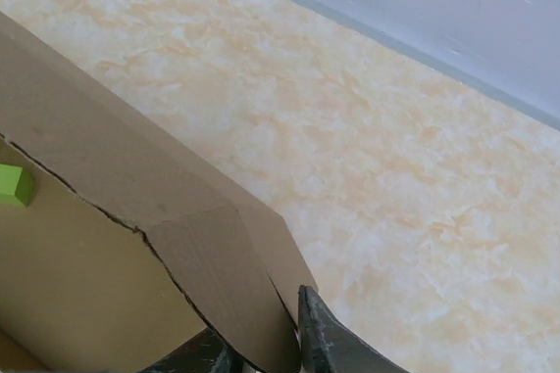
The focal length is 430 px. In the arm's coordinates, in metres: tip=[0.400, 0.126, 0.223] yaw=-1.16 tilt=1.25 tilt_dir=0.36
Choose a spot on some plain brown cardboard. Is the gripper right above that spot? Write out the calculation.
Plain brown cardboard: pixel (221, 242)
Where the gripper would land: (240, 356)
Gap right in the picture ≈ -0.021 m
Gap up in the picture ≈ 0.002 m
Picture right, in the arm's axes = (cos(yaw), sin(yaw)) = (cos(-1.16), sin(-1.16)) = (0.399, -0.917)
Picture up, in the arm's axes = (-sin(yaw), cos(yaw)) = (0.917, 0.399)
Move = gap right × picture right + gap up × picture up = -0.021 × (0.399, -0.917) + 0.002 × (0.917, 0.399) = (-0.007, 0.020) m
Target = tip + move = (0.400, 0.126) + (-0.007, 0.020) = (0.393, 0.146) m
Distance to move = √((-0.007)² + 0.020²) = 0.021 m
Lined up (within 0.02 m)? 0.021 ≥ 0.02, so no
